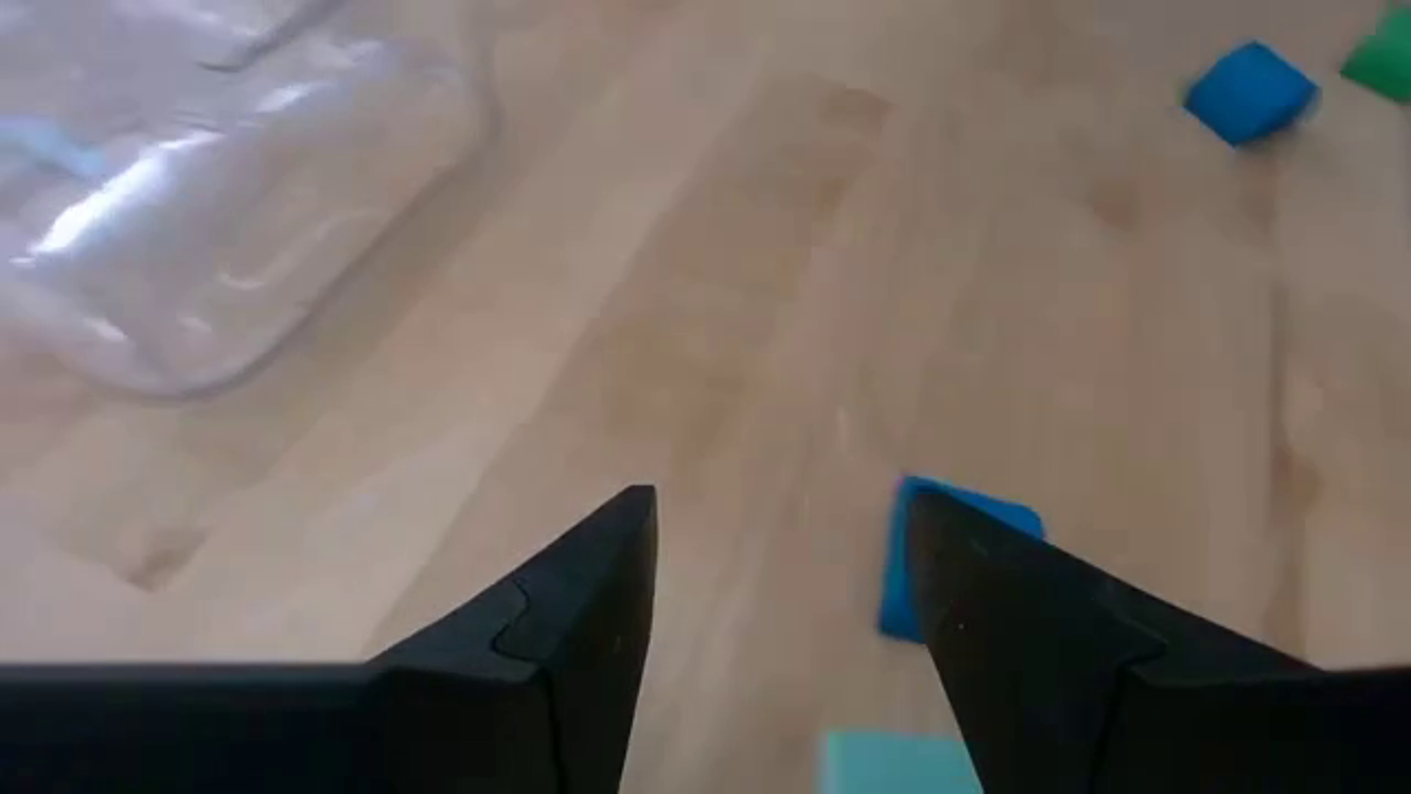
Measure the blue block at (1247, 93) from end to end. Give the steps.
Real size ≈ 3.3 cm
Edges: (1217, 63), (1281, 127)
Size in pixels = √((1281 − 1217)² + (127 − 63)²) = 91 px
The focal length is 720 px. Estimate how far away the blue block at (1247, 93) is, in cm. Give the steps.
Depth = focal length × real size ÷ size in pixels = 720 × 3.3 ÷ 91 = 26.1 cm
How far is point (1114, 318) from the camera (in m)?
0.217
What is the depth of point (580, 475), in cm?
17.6
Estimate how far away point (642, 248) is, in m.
0.217
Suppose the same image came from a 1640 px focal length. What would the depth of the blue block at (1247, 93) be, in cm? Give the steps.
Depth = focal length × real size ÷ size in pixels = 1640 × 3.3 ÷ 91 = 59.5 cm
